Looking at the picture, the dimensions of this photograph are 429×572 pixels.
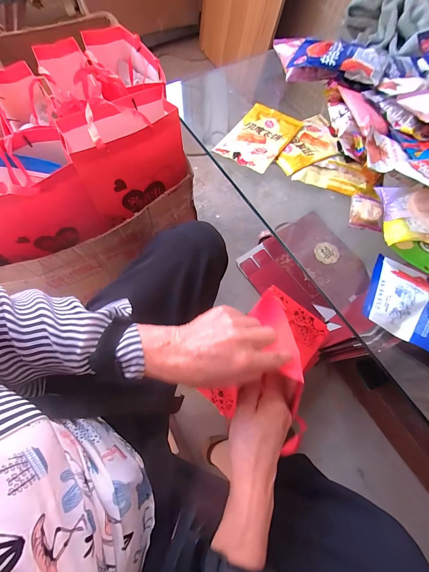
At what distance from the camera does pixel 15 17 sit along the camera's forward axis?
1.102 m

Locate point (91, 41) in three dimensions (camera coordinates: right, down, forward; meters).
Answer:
(-0.249, -0.496, 0.527)

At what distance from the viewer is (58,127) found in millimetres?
419

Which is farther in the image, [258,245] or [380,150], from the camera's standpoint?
[258,245]

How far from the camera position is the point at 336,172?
43.3 cm

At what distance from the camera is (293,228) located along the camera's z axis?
0.943 m

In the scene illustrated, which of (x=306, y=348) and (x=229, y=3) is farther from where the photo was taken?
(x=229, y=3)

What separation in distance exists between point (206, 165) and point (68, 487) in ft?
3.588

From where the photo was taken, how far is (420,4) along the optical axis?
524 mm

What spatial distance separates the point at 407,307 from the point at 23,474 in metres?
0.426

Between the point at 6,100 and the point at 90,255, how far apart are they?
1.106 feet

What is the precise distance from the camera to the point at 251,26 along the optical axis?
111.6 cm

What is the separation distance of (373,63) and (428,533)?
0.975 m

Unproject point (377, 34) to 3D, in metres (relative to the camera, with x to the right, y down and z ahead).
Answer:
(0.364, -0.561, 0.580)

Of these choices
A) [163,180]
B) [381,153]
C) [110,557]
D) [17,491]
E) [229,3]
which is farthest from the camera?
[229,3]

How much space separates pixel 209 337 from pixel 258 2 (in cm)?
138.4

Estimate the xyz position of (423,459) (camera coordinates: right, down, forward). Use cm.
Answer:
(51.0, 42.4, 63.4)

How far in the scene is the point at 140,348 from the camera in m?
0.268

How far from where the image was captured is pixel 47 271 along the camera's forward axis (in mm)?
462

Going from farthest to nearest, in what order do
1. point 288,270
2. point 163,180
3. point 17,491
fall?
point 288,270 > point 163,180 > point 17,491

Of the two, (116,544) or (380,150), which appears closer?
(116,544)

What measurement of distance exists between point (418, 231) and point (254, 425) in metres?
0.327

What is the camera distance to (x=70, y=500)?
20.8cm
